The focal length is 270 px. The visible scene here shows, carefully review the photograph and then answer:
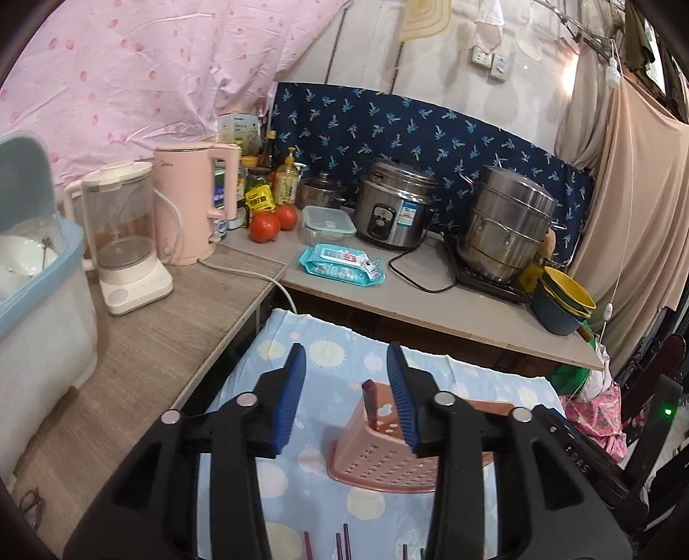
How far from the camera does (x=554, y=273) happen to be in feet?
2.29

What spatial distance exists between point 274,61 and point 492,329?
111.2 centimetres

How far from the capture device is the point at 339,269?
0.61m

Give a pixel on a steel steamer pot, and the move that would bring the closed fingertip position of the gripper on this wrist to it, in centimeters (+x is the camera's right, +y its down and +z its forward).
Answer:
(504, 224), offset (44.2, -18.7, 50.0)

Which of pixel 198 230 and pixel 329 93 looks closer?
pixel 198 230

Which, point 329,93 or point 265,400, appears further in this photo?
point 329,93

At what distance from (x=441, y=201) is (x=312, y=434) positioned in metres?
0.98

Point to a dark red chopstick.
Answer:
(370, 401)

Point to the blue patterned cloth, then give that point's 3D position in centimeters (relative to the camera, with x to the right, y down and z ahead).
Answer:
[345,375], at (0.0, 15.4, 40.6)

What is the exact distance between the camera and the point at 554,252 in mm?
858

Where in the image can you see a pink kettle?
[194,207]

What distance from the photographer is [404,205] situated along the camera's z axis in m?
0.75

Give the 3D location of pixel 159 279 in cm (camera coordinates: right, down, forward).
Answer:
(-32.8, 0.1, 38.5)

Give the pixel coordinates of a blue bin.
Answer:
(39,276)

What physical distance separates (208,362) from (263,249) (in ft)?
1.31

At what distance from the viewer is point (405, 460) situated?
203 mm

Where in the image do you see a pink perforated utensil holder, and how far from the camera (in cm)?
[379, 457], 20.8 cm

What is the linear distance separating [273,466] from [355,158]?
1036 millimetres

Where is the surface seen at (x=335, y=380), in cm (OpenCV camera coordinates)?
(-1.5, 15.7, 39.3)

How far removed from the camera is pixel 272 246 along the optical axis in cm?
69.1

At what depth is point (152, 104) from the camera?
1.252 feet

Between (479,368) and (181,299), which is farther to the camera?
(479,368)

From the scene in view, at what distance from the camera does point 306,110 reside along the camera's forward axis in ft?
3.00
